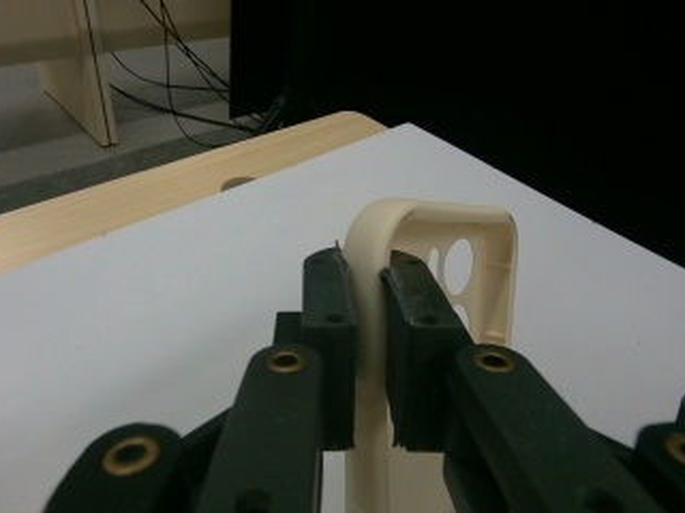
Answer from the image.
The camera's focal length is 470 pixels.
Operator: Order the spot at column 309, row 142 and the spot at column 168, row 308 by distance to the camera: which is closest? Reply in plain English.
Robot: Should be the spot at column 168, row 308.
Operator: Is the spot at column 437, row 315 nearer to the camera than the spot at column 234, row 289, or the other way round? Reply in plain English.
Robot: Should be the spot at column 437, row 315.
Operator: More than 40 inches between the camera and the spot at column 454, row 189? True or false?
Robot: False
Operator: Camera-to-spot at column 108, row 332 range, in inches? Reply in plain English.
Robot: It's about 11.8 inches away.
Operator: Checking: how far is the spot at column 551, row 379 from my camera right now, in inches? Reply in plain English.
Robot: About 13.1 inches.
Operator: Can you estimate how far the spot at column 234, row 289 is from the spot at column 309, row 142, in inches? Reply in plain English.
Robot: Around 11.0 inches.
